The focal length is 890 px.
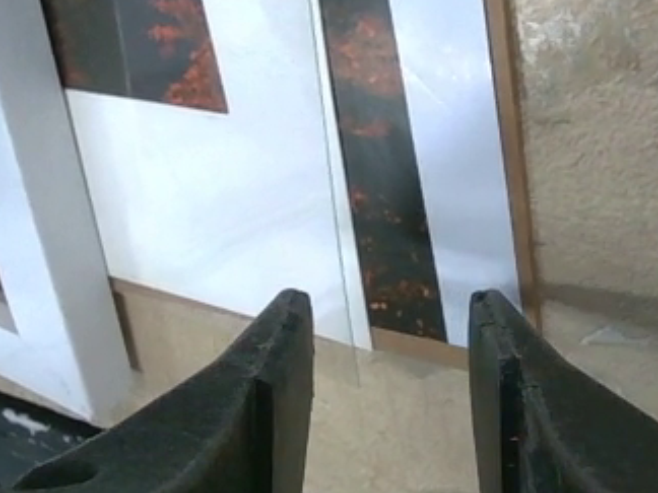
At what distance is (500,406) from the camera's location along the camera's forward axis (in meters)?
0.101

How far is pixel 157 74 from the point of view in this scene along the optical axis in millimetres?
176

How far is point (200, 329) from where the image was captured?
218 mm

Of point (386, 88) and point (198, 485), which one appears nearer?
point (198, 485)

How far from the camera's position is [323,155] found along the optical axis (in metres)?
0.163

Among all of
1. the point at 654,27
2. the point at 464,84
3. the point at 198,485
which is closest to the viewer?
the point at 198,485

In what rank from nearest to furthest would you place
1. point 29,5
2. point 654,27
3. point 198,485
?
point 198,485 → point 654,27 → point 29,5

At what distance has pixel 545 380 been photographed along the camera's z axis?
0.100 metres

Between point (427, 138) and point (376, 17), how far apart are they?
0.022 m

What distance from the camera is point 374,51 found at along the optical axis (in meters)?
0.145

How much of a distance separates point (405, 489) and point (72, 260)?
9.5 cm

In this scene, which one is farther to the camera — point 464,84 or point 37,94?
point 37,94

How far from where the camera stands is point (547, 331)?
0.157 metres

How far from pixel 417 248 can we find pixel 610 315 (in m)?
0.037

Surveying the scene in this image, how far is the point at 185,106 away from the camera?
0.578 ft

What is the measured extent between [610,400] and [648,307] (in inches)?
2.10

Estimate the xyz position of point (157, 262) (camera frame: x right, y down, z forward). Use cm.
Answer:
(-3.9, 0.4, 20.9)

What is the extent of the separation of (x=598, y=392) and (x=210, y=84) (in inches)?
3.99

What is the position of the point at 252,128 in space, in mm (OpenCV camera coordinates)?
(-14, -23, 169)

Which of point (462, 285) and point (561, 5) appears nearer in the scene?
point (561, 5)

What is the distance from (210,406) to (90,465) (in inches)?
0.73

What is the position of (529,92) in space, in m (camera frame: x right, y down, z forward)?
(0.031, -0.024, 0.134)

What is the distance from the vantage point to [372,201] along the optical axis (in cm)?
16.2
